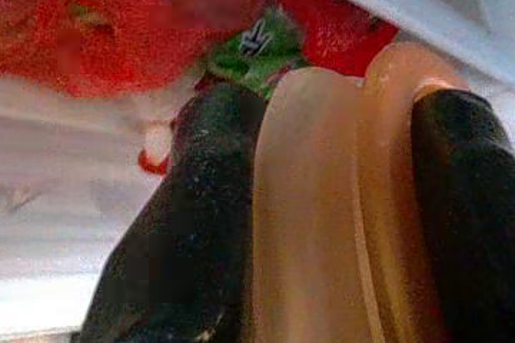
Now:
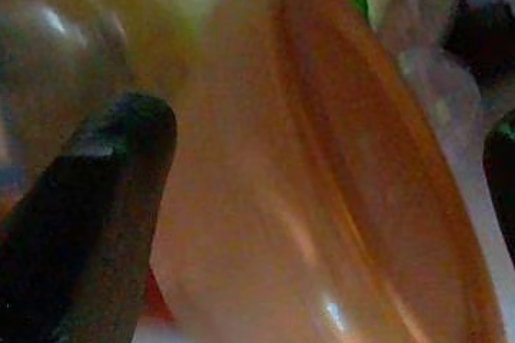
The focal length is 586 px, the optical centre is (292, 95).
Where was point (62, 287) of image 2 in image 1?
on the gripper
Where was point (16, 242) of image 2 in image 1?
on the gripper
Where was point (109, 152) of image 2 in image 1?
on the gripper
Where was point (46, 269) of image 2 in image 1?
on the gripper
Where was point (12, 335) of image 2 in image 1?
on the gripper
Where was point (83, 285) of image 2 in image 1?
on the gripper
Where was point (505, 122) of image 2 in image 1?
on the gripper
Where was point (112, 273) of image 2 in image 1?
on the gripper
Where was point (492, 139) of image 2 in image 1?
on the gripper
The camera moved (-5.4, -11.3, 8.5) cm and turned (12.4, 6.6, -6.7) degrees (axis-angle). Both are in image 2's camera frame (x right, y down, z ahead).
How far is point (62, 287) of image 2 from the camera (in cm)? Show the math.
In image 1: it moves with the camera, so can't triangulate
Depth by eye: about 6.1 cm
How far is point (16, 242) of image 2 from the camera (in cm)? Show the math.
In image 1: it moves with the camera, so can't triangulate
Depth by eye: about 6.4 cm
